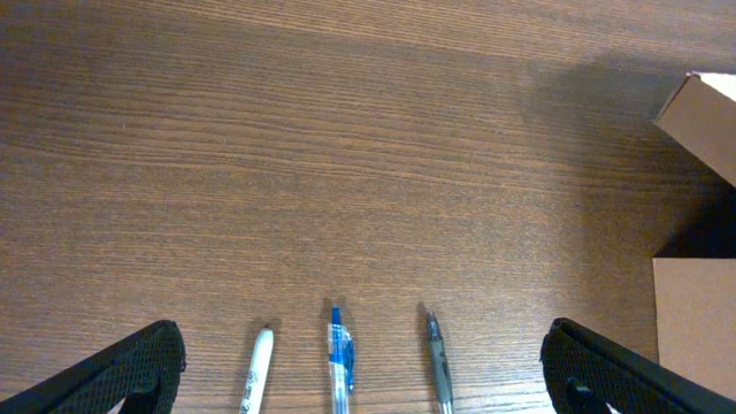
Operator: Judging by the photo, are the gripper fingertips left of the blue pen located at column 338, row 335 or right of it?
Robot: right
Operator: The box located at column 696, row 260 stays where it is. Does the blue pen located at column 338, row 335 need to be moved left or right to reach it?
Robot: right
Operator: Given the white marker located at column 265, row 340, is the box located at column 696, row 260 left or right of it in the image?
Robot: right
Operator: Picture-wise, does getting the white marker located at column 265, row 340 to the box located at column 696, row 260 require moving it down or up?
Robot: up
